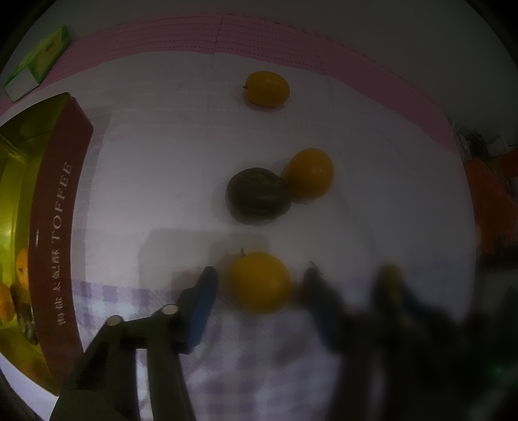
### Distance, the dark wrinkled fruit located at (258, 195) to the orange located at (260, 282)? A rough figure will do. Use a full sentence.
Measured in 3D, the distance from the dark wrinkled fruit located at (258, 195) to the orange located at (260, 282) is 5 cm.

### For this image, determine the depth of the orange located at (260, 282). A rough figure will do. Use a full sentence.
The distance between the camera and the orange located at (260, 282) comes out to 11 cm.

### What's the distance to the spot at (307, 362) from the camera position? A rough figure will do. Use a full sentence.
The spot at (307, 362) sits 14 cm from the camera.

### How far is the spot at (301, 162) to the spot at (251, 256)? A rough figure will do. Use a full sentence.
A straight line from the spot at (301, 162) to the spot at (251, 256) would be 7 cm long.

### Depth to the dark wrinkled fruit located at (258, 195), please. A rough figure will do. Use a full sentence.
The dark wrinkled fruit located at (258, 195) lies at roughly 12 cm from the camera.

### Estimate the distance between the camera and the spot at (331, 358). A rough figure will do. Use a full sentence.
The camera sees the spot at (331, 358) at a depth of 14 cm.

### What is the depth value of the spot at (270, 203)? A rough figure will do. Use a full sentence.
Along the camera's viewing axis, the spot at (270, 203) is 12 cm out.

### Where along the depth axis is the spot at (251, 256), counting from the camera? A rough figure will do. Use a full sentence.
The depth of the spot at (251, 256) is 12 cm.

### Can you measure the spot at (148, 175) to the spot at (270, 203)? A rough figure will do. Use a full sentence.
A string stretched from the spot at (148, 175) to the spot at (270, 203) would measure 9 cm.

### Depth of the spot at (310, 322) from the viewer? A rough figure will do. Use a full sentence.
In this image, the depth of the spot at (310, 322) is roughly 14 cm.

